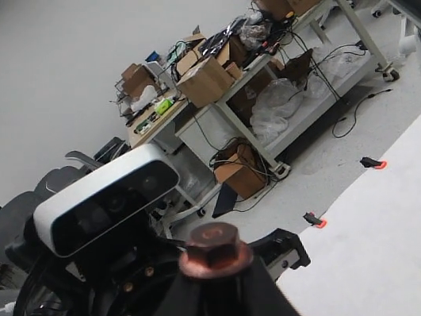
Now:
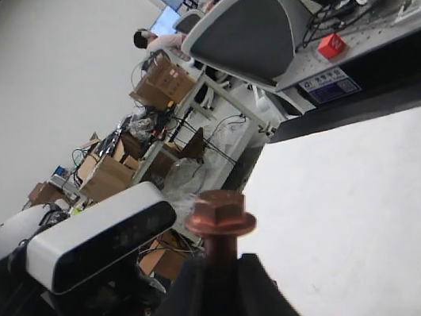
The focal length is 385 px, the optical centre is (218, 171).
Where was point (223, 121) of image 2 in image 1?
[340, 47]
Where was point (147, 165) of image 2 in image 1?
[248, 77]
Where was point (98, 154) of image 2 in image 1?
[202, 52]
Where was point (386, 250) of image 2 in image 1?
out of view
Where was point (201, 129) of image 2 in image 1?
[311, 50]
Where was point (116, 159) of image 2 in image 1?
[220, 62]
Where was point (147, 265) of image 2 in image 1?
[222, 175]
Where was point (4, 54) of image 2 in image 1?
out of view
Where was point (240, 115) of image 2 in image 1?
[358, 45]
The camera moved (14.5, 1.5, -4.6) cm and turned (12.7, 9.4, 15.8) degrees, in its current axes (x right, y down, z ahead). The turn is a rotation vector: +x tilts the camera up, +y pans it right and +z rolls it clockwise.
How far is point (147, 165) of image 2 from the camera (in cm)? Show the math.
Match in image 1: (248, 77)
Lens distortion: small
Corrected for the turn = (248, 77) rotated by (-12.7, -9.4, -15.8) degrees = (171, 167)
Shift in x = 171 - 147 = 24 px
Pixels from centre = 171 - 218 = -47 px
Depth = (focal length * move right - pixels from centre * move ahead) / shift = (385 * 14.5 - (-47) * (-4.6)) / 24 = (5582.5 - 216.2) / 24 = 5366.3 / 24 = 223.6 cm
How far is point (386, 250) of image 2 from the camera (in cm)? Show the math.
Match in image 1: out of view, so can't triangulate
Estimated depth ≈ 44.0 cm
